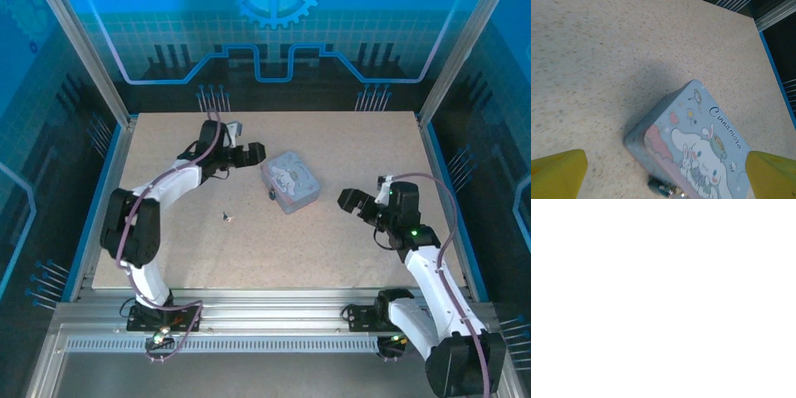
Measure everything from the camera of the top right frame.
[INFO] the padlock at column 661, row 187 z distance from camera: 211 millimetres
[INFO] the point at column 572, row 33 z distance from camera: 234 millimetres
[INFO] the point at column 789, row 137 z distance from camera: 513 millimetres
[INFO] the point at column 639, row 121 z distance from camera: 253 millimetres
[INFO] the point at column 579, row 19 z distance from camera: 245 millimetres
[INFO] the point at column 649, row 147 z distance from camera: 169 millimetres
